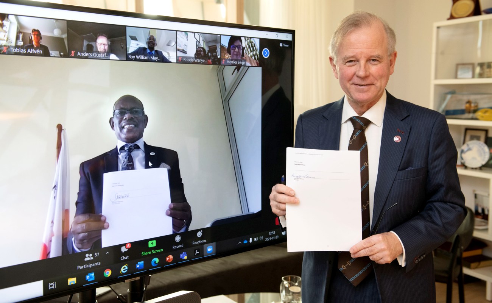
Question: Width of the white paper document at (324, 199) greater than 30 cm?
Answer: No

Question: Let me know the depth of the brown patterned tie at (344, 257). Round it.
Answer: 180 cm

Question: What does the shirt cuff at (402, 255) measure lengthwise? Round it.
Answer: 11 cm

Question: Q: distance between the shirt cuff at (402, 255) and the white paper document at (324, 199)? Round it.
Answer: 30 cm

